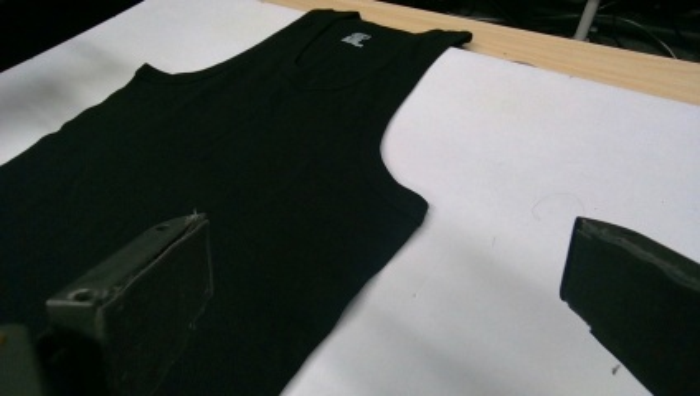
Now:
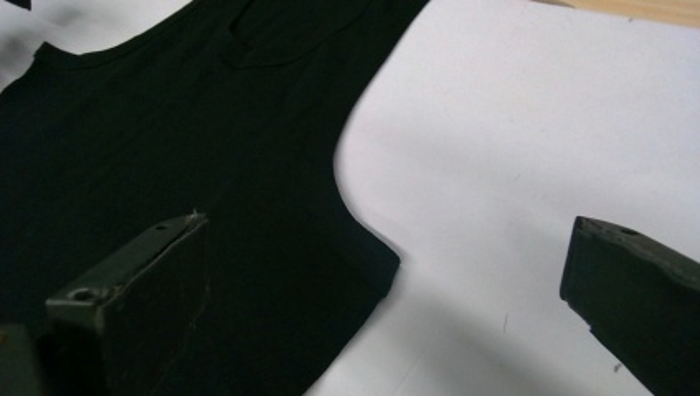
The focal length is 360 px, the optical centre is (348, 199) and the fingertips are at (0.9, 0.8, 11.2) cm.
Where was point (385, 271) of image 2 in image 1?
[418, 210]
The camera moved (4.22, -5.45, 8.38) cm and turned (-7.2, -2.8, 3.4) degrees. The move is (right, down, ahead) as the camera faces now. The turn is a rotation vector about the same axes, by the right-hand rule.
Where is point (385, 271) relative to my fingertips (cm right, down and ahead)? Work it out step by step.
In image 1: (418, 210)
Lens distortion: small
Without the rotation = (418, 210) rotated by (7.2, 2.8, -3.4) degrees = (436, 160)
Shift in y = 160 - 271 = -111 px
Pixels from centre = 160 - 199 = -39 px
Depth = (focal length · move down - pixels from centre · move ahead) / shift = (360 · (-5.45) - (-39) · 8.38) / (-111) = (-1962 - (-326.82)) / (-111) = -1635.18 / (-111) = 14.7 cm
Right of the camera = (x - centre x) · depth / focal length = (385 - 348) · 14.7 / 360 = 1.5 cm
Down from the camera = (y - centre y) · depth / focal length = (271 - 199) · 14.7 / 360 = 2.9 cm
Offset = (right, down, depth) - fingertips = (1.5, 2.9, 14.7) - (0.9, 0.8, 11.2) = (0.6, 2.1, 3.5) cm
If I closed now, would that point be between the fingertips? no
